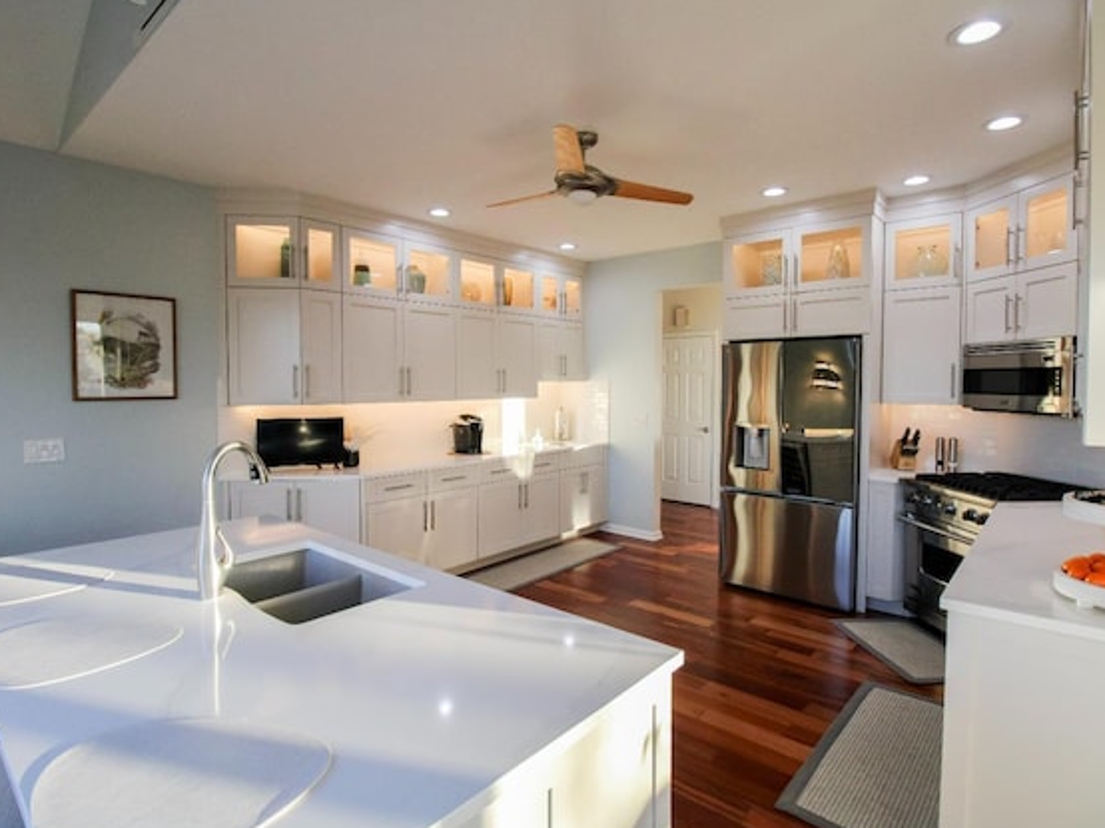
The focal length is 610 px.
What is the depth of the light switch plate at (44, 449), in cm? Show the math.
Opposite edges: (23, 452), (65, 449)
Physical size ≈ 21.4 cm
Apparent size = √((65 - 23)² + (452 - 449)²) = 42 px
Depth = focal length × physical size / apparent size = 610 × 21.4 / 42 = 310.8 cm
